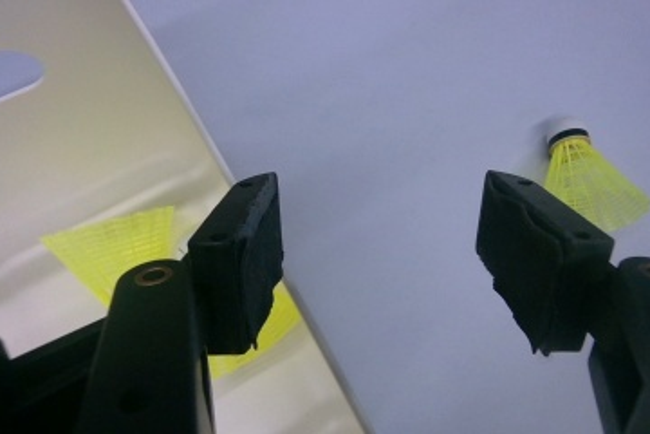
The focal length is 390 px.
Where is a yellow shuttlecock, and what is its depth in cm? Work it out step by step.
Pixel: (585, 183)
Opposite edges: (547, 138), (628, 225)
Size in the image = √((628 - 547)² + (225 - 138)²) = 119 px
True size ≈ 7.8 cm
Distance = focal length × true size / size in the image = 390 × 7.8 / 119 = 25.6 cm
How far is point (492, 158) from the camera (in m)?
0.286
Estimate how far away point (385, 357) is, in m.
0.251
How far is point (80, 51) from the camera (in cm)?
26.3
